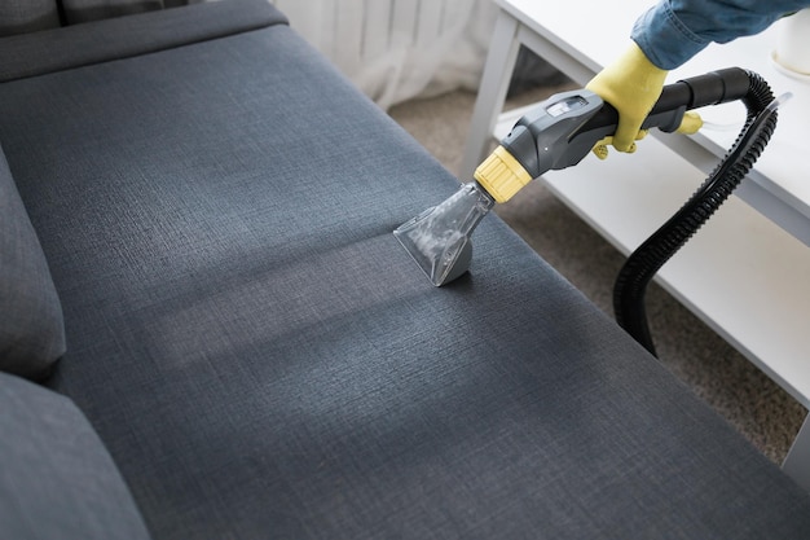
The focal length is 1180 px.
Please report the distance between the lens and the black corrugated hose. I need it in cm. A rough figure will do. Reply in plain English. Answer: Close to 178 centimeters.
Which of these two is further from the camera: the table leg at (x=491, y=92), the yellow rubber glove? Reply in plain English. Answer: The table leg, it's more distant.
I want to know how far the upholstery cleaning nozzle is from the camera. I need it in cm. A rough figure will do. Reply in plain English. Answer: The camera is 171 centimeters from the upholstery cleaning nozzle.
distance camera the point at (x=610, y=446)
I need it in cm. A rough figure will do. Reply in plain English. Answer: Maybe 155 centimeters.
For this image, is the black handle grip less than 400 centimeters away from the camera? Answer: yes
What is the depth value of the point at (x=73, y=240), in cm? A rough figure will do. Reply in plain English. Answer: Looks like 167 centimeters.
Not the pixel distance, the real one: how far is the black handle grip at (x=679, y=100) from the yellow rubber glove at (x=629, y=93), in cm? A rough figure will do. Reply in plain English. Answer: Just about 11 centimeters.
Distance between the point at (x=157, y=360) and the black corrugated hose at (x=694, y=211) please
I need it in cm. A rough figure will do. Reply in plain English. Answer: Looks like 82 centimeters.
